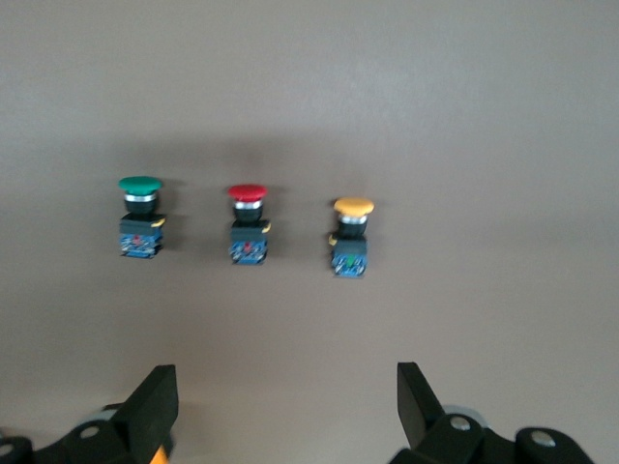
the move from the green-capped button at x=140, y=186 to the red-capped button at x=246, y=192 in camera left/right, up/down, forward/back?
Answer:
10.3 cm to the right / 0.6 cm down / 0.7 cm forward
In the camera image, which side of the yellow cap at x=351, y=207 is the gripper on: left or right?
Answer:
Left
